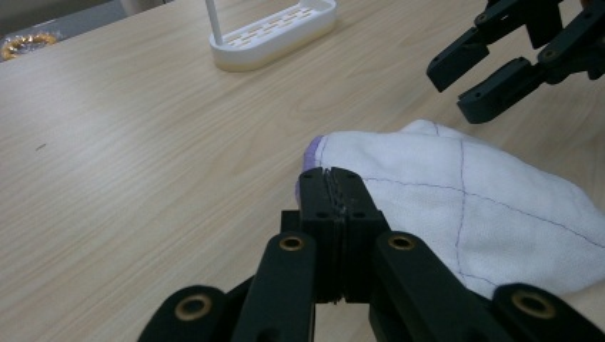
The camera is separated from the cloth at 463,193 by 157 mm.
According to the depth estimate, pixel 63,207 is 214 mm from the camera.
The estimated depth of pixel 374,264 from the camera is 70 mm.
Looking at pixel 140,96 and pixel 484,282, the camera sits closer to pixel 484,282.
